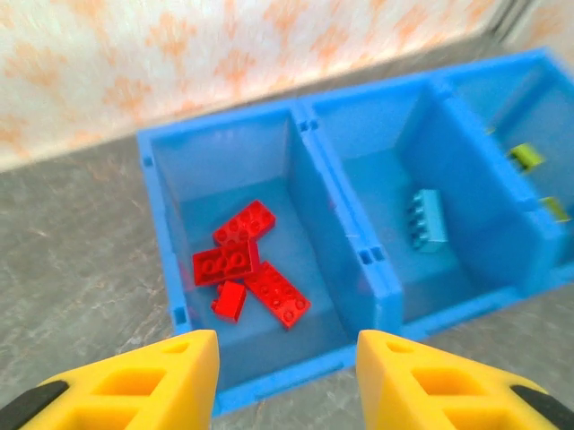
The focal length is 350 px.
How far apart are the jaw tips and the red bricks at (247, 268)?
Roughly 25.2 centimeters
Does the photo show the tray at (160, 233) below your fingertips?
No
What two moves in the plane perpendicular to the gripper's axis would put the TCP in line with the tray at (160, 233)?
Left by 9.7 centimeters, down by 5.6 centimeters
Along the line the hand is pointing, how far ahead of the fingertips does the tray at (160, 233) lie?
Roughly 16.4 centimeters
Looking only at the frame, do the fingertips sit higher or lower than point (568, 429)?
Higher
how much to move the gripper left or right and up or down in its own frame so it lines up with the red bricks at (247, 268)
Left by 3.9 centimeters, down by 12.3 centimeters
